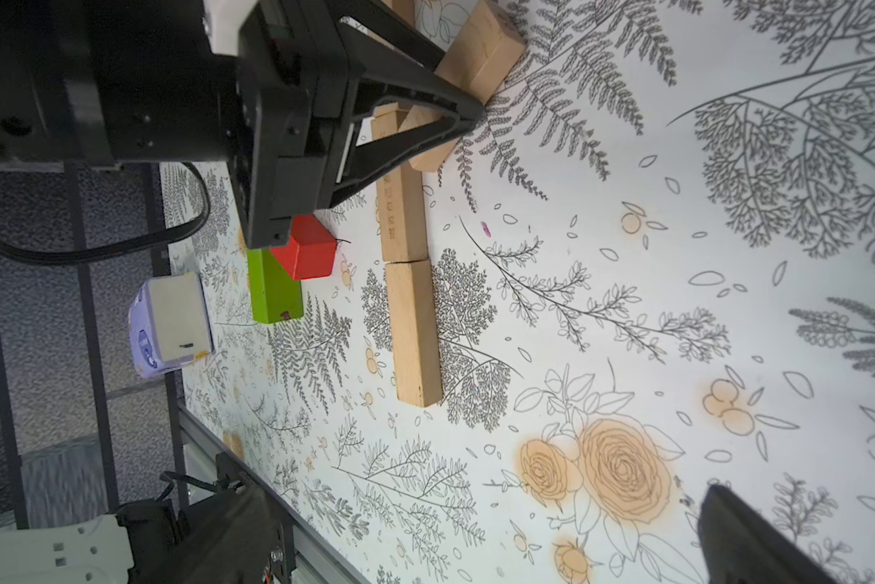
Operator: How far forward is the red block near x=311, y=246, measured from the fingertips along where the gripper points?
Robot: About 0.212 metres.
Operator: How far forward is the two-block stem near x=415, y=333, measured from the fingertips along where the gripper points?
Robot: About 0.136 metres.
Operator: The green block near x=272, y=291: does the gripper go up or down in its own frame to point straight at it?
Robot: Down.
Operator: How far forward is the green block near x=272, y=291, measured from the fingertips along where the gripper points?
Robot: About 0.235 metres.
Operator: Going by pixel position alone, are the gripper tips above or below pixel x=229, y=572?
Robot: Above.
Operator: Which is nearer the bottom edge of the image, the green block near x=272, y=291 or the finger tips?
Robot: The finger tips.
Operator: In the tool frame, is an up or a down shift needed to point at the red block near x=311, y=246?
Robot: Down.
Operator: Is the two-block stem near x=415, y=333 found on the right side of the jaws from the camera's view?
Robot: No.
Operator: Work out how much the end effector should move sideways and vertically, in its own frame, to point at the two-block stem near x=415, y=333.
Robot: Left 0.036 metres, then down 0.054 metres.
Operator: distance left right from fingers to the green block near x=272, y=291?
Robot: Left 0.163 metres.
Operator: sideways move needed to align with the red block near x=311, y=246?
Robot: Left 0.117 metres.
